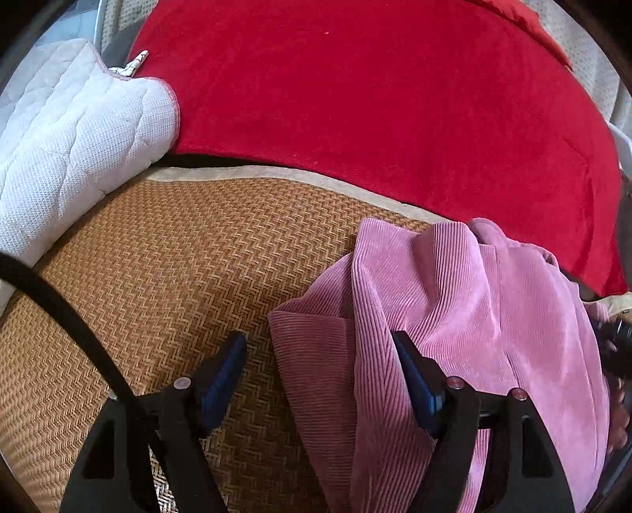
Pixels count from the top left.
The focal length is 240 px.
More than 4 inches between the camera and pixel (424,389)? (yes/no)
No
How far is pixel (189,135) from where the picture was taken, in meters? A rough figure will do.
Around 0.30 meters
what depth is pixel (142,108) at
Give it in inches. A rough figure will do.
Around 8 inches
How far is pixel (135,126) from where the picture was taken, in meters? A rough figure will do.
Around 0.20 meters
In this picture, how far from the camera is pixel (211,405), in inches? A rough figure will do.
Around 3 inches
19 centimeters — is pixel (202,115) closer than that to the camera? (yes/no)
No
